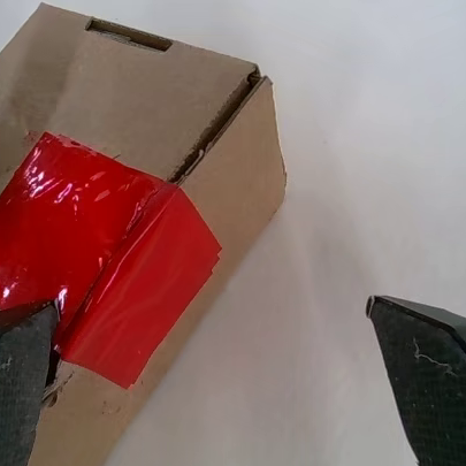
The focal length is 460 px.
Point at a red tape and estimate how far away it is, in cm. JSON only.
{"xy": [86, 233], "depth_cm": 11.4}
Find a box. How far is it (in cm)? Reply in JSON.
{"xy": [182, 112], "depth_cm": 12.1}
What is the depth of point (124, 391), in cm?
14.0
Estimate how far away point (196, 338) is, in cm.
16.1
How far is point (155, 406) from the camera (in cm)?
15.6
